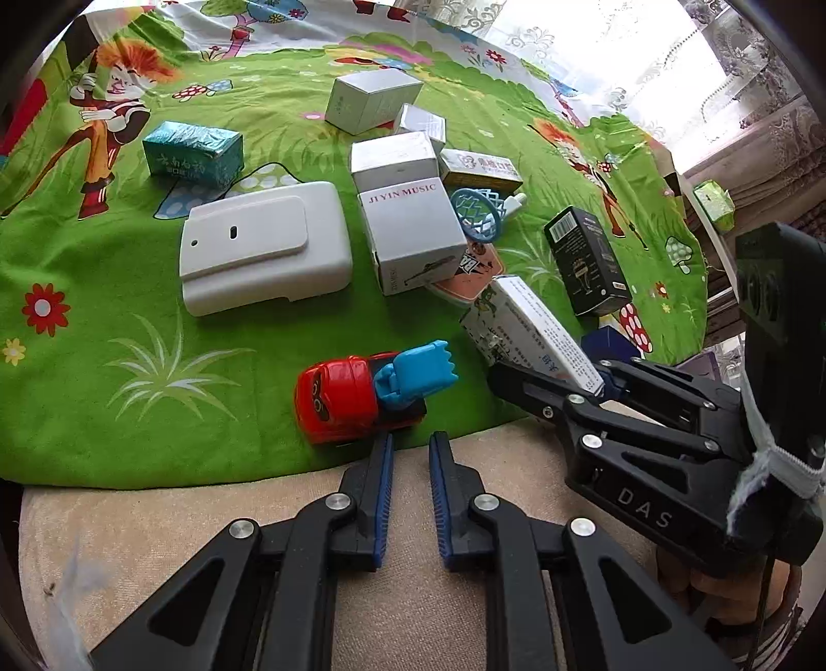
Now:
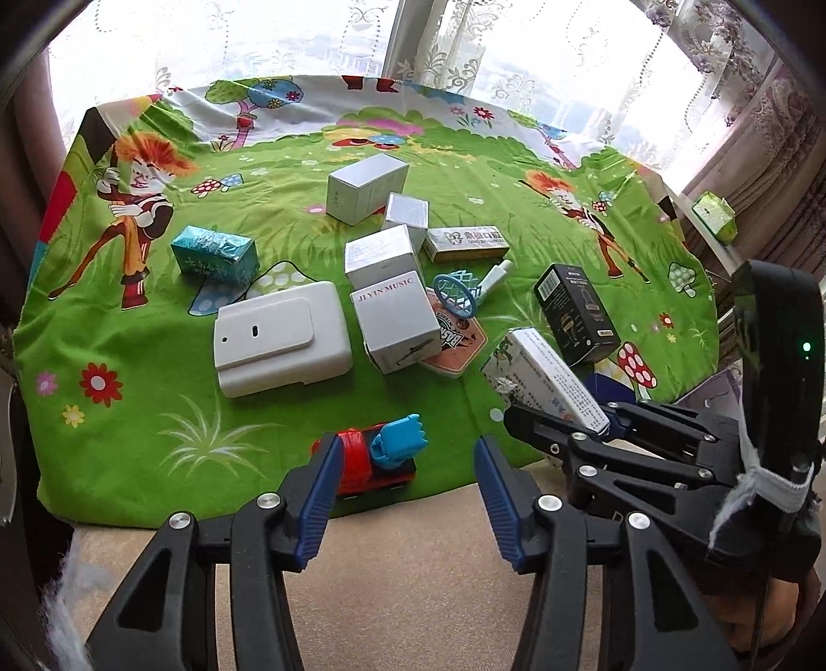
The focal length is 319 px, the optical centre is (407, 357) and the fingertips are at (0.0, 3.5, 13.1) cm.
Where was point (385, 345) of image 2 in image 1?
[399, 256]
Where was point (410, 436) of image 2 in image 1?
[434, 369]
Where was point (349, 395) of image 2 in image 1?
[342, 317]
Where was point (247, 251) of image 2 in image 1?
[232, 145]
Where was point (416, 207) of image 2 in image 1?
[431, 121]
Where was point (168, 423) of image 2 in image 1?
[118, 351]
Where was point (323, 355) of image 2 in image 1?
[317, 264]
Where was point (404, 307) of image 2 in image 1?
[425, 214]
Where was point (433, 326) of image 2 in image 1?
[458, 241]
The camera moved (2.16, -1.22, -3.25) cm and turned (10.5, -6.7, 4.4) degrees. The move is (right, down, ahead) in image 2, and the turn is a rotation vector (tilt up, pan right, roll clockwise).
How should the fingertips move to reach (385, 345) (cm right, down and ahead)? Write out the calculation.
Same point in image 1: (399, 256)
Lens distortion: small
Corrected for the turn = (399, 256) rotated by (-10.5, 6.7, -4.4) degrees = (431, 317)
Shift in x = 431 - 385 = 46 px
Pixels from centre = 431 - 407 = 24 px
Depth = (focal length * move right - pixels from centre * move ahead) / shift = (319 * 2.16 - 24 * (-3.25)) / 46 = (689.04 - (-78)) / 46 = 767.04 / 46 = 16.7 cm
Right of the camera = (x - centre x) * depth / focal length = (385 - 407) * 16.7 / 319 = -1.2 cm
Down from the camera = (y - centre y) * depth / focal length = (345 - 357) * 16.7 / 319 = -0.6 cm
From the fingertips = (right, down, depth) - fingertips = (-1.2, -0.6, 16.7) - (0.0, 3.5, 13.1) = (-1.2, -4.1, 3.6) cm
Between the fingers? no
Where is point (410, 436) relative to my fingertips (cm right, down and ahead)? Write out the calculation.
Same point in image 1: (434, 369)
Lens distortion: small
Corrected for the turn = (434, 369) rotated by (-10.5, 6.7, -4.4) degrees = (476, 426)
Shift in x = 476 - 410 = 66 px
Pixels from centre = 476 - 407 = 69 px
Depth = (focal length * move right - pixels from centre * move ahead) / shift = (319 * 2.16 - 69 * (-3.25)) / 66 = (689.04 - (-224.25)) / 66 = 913.29 / 66 = 13.8 cm
Right of the camera = (x - centre x) * depth / focal length = (410 - 407) * 13.8 / 319 = 0.1 cm
Down from the camera = (y - centre y) * depth / focal length = (436 - 357) * 13.8 / 319 = 3.4 cm
From the fingertips = (right, down, depth) - fingertips = (0.1, 3.4, 13.8) - (0.0, 3.5, 13.1) = (0.1, -0.1, 0.7) cm
Between the fingers? maybe
